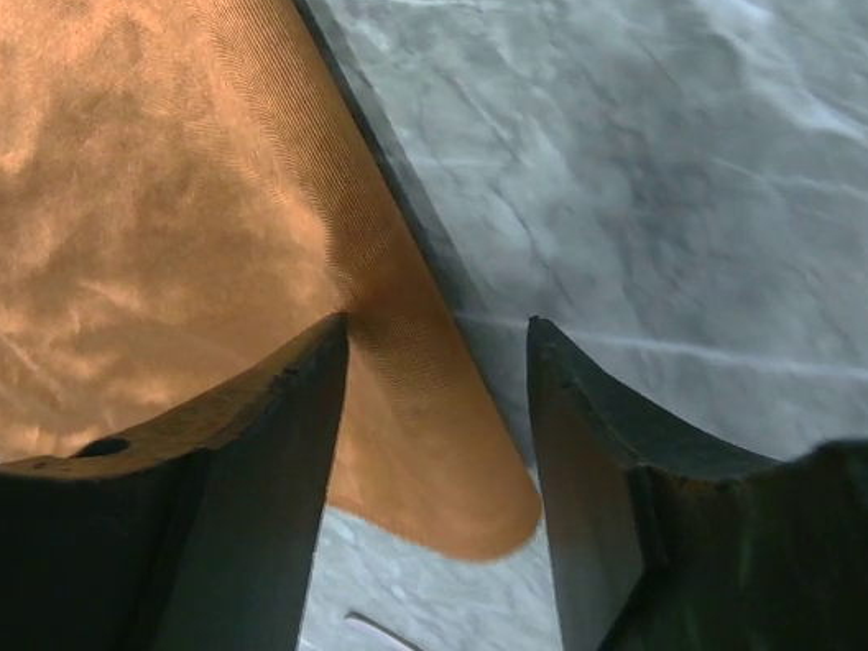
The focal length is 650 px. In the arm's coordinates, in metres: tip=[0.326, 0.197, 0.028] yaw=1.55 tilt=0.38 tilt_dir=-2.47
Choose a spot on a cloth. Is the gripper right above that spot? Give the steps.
Cloth: at (153, 194)
Spot straight below the gripper: (444, 308)
Gap right in the picture ≈ -0.078 m
Gap up in the picture ≈ 0.019 m
Picture right, in the arm's axes = (cos(yaw), sin(yaw)) = (cos(1.55), sin(1.55)) = (0.021, 1.000)
Picture up, in the arm's axes = (-sin(yaw), cos(yaw)) = (-1.000, 0.021)
Move = gap right × picture right + gap up × picture up = -0.078 × (0.021, 1.000) + 0.019 × (-1.000, 0.021) = (-0.021, -0.078) m
New position = tip + move = (0.326, 0.197) + (-0.021, -0.078) = (0.305, 0.119) m
Length of the move = √((-0.021)² + (-0.078)²) = 0.081 m
Lined up (within 0.02 m)? 0.081 ≥ 0.02, so no
